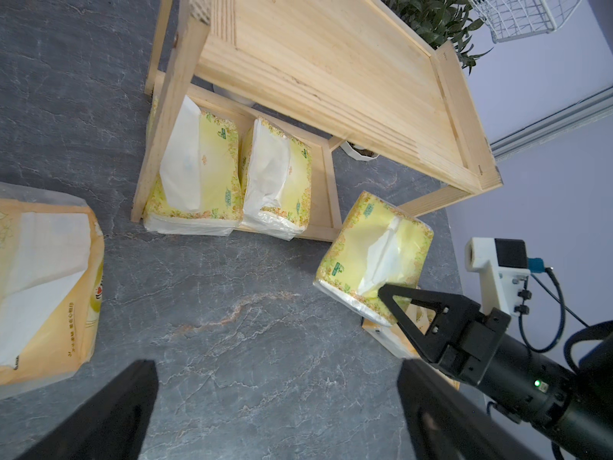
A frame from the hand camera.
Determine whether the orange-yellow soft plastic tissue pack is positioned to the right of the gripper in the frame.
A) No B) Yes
A) No
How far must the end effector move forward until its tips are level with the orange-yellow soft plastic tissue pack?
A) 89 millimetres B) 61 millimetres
A) 89 millimetres
